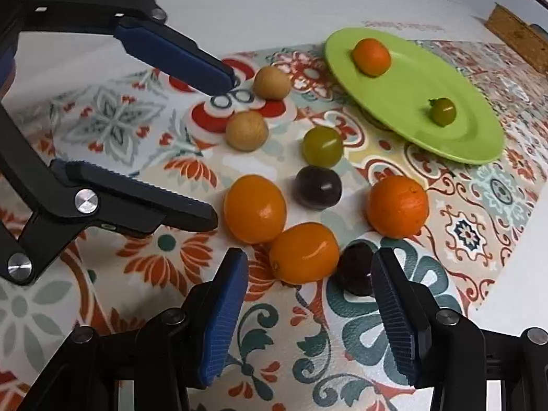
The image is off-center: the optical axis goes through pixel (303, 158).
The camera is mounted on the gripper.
Operator: What are the camera-frame x, y, z coordinates of the tangerine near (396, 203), in centimeters? The axes are x right, y down, z forward.
Robot: [5.0, 2.1, 18.2]
